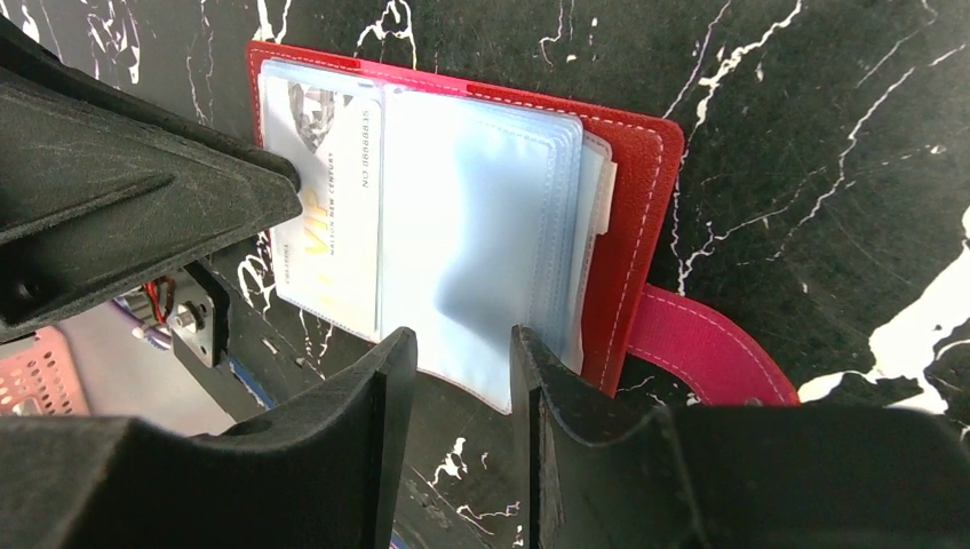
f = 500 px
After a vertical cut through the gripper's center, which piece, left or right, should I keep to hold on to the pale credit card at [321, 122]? Left
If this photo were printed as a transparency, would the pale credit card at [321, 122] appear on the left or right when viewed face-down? Right
